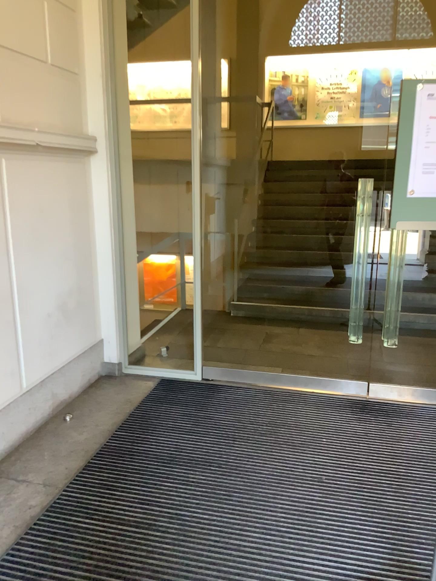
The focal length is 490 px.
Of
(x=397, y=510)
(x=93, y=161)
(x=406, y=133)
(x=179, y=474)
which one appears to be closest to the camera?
(x=406, y=133)

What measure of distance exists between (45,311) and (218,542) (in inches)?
67.9

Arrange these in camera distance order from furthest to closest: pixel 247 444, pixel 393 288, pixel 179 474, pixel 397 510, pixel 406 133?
pixel 393 288, pixel 247 444, pixel 179 474, pixel 397 510, pixel 406 133

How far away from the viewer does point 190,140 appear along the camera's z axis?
3.39 meters

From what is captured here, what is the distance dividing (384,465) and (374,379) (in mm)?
1081

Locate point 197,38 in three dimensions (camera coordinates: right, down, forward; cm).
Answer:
(-13, -167, 331)

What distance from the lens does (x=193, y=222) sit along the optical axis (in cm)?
348

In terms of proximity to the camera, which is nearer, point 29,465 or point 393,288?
point 29,465

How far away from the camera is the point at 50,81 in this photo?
2.98 meters

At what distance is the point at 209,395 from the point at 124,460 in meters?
0.96

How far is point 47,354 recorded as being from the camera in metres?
3.11

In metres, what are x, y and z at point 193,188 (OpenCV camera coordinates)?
(-0.17, -0.67, 3.42)

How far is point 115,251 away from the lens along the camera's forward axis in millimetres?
3756

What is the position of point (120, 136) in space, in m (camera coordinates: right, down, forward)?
(-0.73, -1.12, 3.68)

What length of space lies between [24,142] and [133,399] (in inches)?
71.6

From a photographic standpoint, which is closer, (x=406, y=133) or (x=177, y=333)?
(x=406, y=133)

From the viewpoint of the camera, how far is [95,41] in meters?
3.35

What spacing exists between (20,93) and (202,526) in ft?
7.97

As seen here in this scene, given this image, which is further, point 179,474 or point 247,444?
point 247,444

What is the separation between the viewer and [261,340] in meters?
4.70

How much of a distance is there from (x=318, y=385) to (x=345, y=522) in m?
1.40

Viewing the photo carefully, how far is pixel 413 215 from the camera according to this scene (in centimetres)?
136

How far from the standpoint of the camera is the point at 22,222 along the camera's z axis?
2.77 metres
